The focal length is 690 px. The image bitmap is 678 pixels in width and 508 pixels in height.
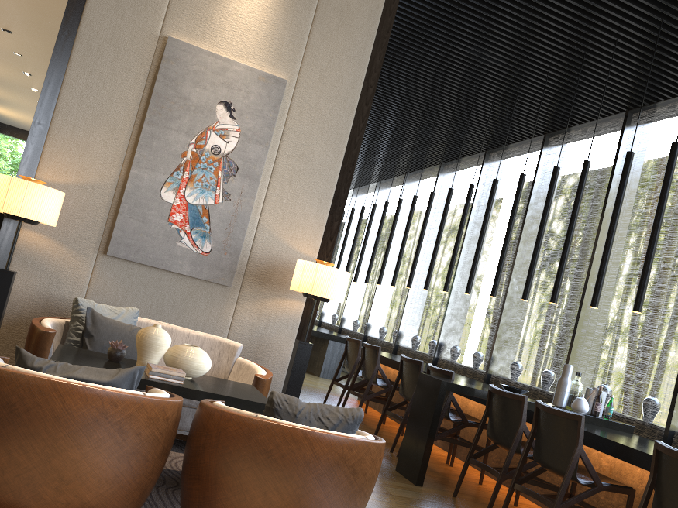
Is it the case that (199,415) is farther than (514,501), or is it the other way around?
(514,501)

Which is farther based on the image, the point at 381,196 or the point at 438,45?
the point at 381,196

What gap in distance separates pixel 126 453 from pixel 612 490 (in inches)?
113

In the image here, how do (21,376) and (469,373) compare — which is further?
(469,373)

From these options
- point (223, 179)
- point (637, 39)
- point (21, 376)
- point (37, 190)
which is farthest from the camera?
point (637, 39)

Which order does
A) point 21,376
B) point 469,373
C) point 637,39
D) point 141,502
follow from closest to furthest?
point 21,376
point 141,502
point 637,39
point 469,373

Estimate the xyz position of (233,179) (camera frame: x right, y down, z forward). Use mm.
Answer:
(-721, -511, 4746)

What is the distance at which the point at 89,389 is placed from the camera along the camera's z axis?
7.31 ft

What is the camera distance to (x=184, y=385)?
10.7ft

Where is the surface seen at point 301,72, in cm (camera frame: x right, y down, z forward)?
(-27, -129, 494)

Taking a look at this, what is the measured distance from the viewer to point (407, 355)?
36.0ft

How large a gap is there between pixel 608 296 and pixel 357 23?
163 inches

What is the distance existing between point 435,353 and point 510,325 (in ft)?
5.41

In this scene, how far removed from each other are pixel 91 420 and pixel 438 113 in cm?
762

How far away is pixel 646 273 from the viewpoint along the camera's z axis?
189 inches

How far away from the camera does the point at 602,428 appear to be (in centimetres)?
505

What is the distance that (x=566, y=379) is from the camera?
535cm

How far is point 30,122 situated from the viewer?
21.7 metres

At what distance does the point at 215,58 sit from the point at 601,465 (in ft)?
12.6

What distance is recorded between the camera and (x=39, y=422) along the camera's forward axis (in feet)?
7.18

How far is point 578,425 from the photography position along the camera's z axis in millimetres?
3851

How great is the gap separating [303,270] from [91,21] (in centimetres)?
210

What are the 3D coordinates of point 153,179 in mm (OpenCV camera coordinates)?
(-1226, -492, 4584)
